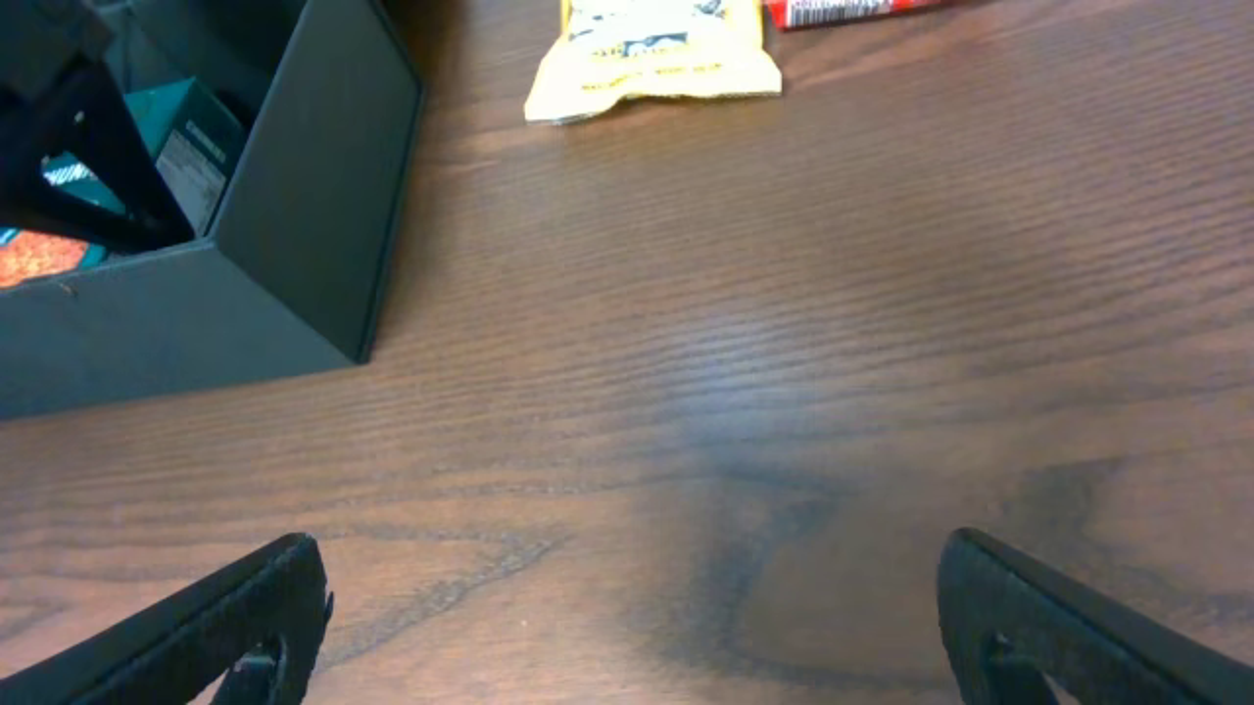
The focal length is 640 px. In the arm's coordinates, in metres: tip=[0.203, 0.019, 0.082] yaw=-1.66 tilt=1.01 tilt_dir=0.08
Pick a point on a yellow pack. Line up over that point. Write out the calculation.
Yellow pack: pixel (641, 47)
Going straight down, the gripper lands at: (708, 657)
Offset right in the picture ≈ -0.010 m
Offset up in the picture ≈ 0.237 m
Picture right, in the arm's axes = (cos(yaw), sin(yaw)) = (cos(-1.66), sin(-1.66)) = (-0.089, -0.996)
Picture up, in the arm's axes = (-sin(yaw), cos(yaw)) = (0.996, -0.089)
Move = offset right × picture right + offset up × picture up = -0.010 × (-0.089, -0.996) + 0.237 × (0.996, -0.089) = (0.237, -0.011) m
Goal = tip + move = (0.203, 0.019) + (0.237, -0.011) = (0.440, 0.008) m
Distance to move = √(0.237² + (-0.011)²) = 0.237 m
Lined up before moving (within 0.02 m)? 0.237 ≥ 0.02, so no
